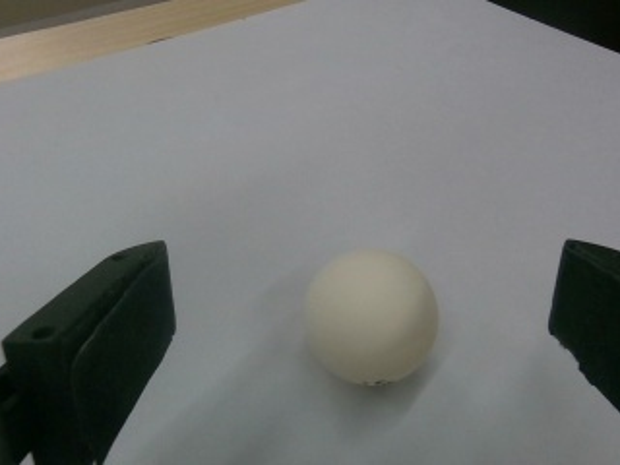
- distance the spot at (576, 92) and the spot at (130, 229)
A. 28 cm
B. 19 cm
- A
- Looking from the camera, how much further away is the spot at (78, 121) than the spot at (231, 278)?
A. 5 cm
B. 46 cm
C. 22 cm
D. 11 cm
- A
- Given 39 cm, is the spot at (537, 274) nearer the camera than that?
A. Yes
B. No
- A
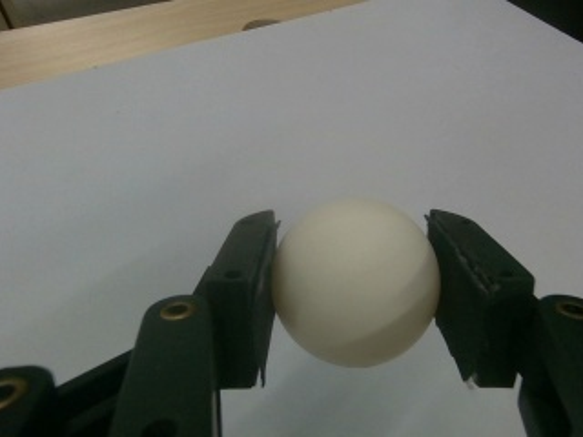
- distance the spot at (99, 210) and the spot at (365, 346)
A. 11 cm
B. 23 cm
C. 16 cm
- C
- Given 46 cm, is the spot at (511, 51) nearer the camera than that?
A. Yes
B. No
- A
